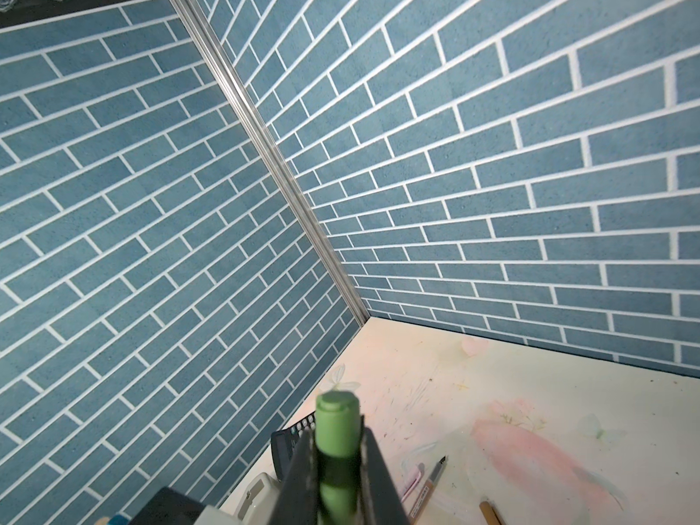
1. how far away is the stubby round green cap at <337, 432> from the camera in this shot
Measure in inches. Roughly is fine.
3 inches.
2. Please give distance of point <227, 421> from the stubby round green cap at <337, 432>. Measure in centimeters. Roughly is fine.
70 centimeters.
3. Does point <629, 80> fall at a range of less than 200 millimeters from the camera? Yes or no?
No.
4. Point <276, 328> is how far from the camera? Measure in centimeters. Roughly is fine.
73 centimeters.
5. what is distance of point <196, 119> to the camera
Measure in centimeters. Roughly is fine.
61 centimeters.
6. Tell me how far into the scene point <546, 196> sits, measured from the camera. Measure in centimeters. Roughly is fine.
40 centimeters.
